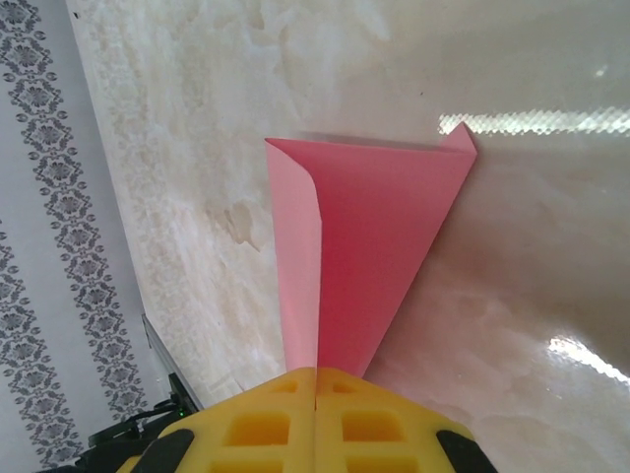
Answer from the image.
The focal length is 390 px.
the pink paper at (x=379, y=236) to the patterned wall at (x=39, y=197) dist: 71.0 cm
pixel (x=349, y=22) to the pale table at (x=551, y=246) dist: 8.5 cm
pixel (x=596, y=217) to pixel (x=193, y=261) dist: 30.5 cm
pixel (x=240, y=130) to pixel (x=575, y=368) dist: 16.8 cm
